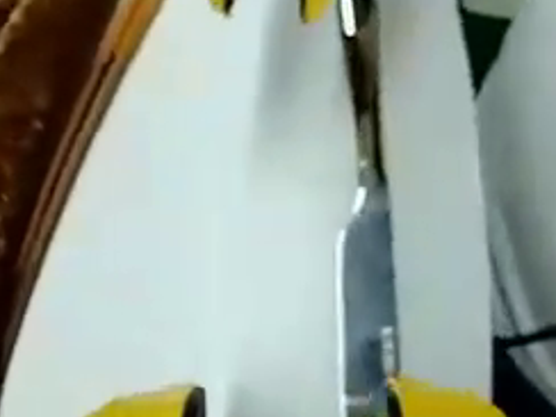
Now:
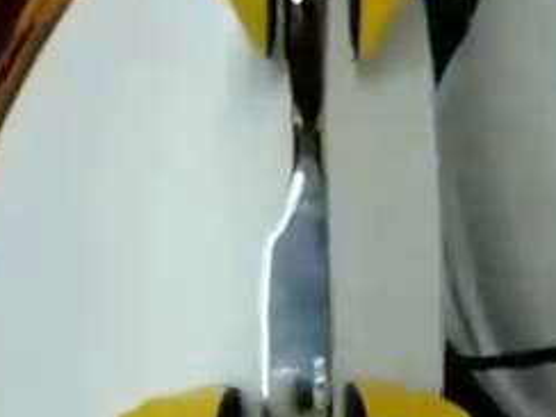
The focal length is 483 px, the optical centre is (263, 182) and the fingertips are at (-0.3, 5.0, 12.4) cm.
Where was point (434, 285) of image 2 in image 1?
[483, 278]
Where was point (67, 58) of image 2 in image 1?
[148, 84]
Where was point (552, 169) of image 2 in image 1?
out of view
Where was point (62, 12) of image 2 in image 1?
[140, 42]
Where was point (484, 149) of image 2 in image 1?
[521, 154]
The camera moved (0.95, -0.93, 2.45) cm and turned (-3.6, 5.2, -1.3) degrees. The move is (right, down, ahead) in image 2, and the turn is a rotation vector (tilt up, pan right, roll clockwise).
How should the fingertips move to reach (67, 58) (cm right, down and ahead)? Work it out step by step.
Same point in image 1: (148, 84)
Lens distortion: too large to triangulate
Depth by eye ≈ 17.5 cm
Right of the camera ≈ -7.8 cm
Down from the camera ≈ -4.9 cm
From the fingertips = (right, down, depth) − fingertips = (-7.8, -4.9, 17.5) − (-0.3, 5.0, 12.4) = (-7.5, -9.9, 5.1) cm
Would the fingertips close on that exact spot? no
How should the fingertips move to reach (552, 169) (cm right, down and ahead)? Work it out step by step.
Same point in image 1: out of view, so can't triangulate
Depth by eye ≈ 13.8 cm
Right of the camera ≈ 9.5 cm
Down from the camera ≈ -0.4 cm
From the fingertips = (right, down, depth) − fingertips = (9.5, -0.4, 13.8) − (-0.3, 5.0, 12.4) = (9.8, -5.4, 1.4) cm
Would the fingertips close on that exact spot? no
